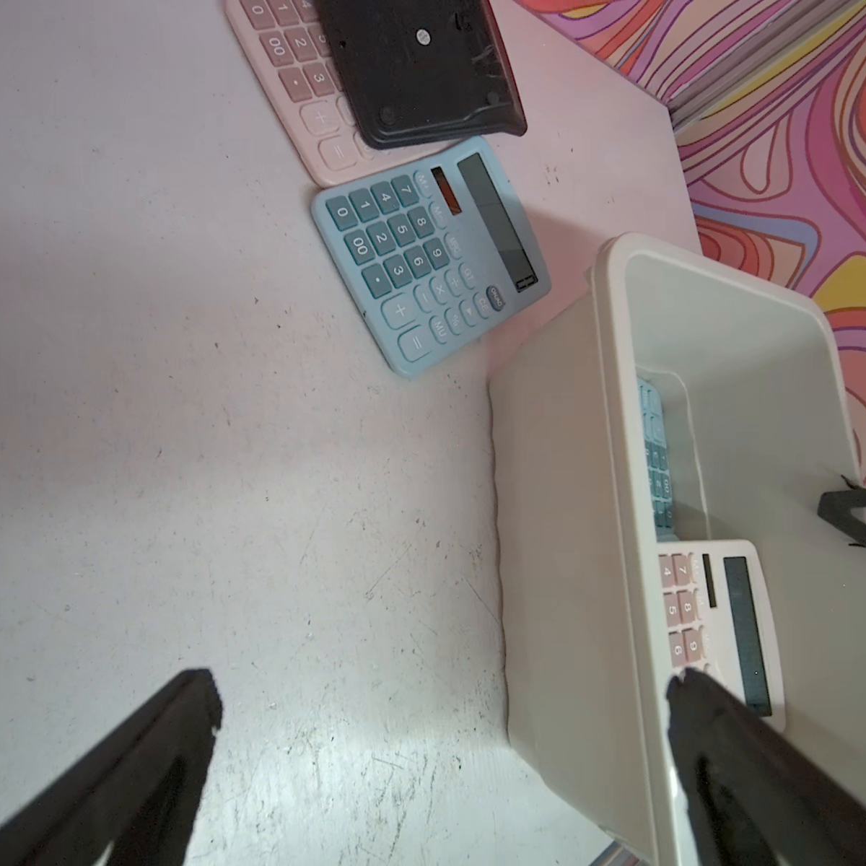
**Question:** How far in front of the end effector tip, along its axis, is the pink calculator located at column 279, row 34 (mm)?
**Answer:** roughly 319 millimeters

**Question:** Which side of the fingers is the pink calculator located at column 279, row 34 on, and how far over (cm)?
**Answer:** 10.0 centimeters left

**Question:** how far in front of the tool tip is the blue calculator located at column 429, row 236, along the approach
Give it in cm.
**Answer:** roughly 28.7 centimeters

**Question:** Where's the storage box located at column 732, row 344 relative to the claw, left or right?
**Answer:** right

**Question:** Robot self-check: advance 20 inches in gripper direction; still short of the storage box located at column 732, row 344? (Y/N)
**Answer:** N

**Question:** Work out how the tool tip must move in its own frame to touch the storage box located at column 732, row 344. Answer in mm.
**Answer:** 225 millimeters right; 27 millimeters down; 293 millimeters forward

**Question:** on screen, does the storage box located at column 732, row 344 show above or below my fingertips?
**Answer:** above

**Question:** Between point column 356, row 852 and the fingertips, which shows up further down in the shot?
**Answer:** point column 356, row 852

